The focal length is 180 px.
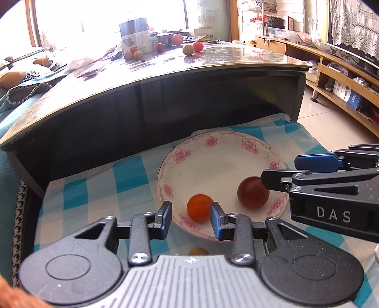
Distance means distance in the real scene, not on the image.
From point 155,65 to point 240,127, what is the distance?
0.19m

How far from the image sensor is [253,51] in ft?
1.14

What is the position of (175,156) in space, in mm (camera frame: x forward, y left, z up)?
(271, 23, 12)

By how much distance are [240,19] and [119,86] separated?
244.4 cm

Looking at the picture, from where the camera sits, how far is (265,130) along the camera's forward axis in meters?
0.31

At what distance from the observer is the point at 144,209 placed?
0.24 meters

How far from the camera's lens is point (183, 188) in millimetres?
250

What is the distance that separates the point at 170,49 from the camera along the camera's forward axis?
0.45 metres

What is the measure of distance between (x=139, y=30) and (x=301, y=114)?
98.9 cm

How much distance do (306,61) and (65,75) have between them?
5.431 feet

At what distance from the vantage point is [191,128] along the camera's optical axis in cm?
30.9

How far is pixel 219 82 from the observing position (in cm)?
25.8

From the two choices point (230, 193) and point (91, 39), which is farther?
point (91, 39)

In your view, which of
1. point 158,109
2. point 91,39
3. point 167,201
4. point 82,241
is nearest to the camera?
point 82,241

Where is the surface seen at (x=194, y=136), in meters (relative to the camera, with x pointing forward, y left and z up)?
(0.286, -0.007, 0.046)

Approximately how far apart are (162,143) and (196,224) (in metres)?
0.16

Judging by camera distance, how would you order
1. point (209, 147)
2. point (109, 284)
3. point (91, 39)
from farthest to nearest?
1. point (91, 39)
2. point (209, 147)
3. point (109, 284)

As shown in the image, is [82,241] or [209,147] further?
[209,147]

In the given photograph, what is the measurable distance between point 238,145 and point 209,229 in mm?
147

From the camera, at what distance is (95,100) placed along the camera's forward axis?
0.683ft

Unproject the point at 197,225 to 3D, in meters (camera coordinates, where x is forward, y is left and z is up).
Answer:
(0.203, -0.009, -0.073)

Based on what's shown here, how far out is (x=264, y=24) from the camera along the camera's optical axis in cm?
129.0

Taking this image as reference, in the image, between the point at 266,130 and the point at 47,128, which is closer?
the point at 47,128
